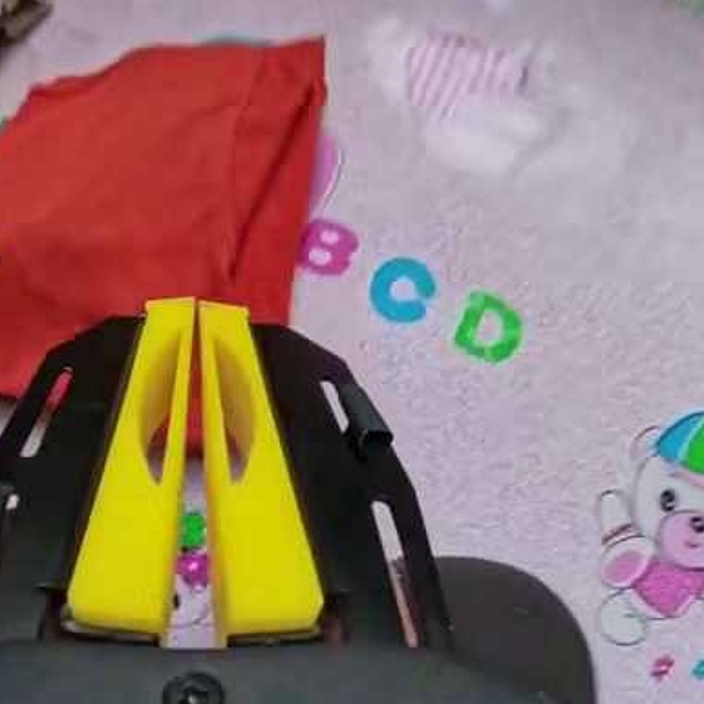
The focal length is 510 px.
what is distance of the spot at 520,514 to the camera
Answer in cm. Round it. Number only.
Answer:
28
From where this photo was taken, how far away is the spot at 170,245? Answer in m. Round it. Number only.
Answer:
0.28
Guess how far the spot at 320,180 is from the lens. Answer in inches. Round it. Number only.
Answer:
13
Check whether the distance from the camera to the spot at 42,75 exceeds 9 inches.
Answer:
yes
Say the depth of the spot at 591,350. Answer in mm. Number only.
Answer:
291
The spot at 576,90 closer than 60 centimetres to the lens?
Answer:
yes
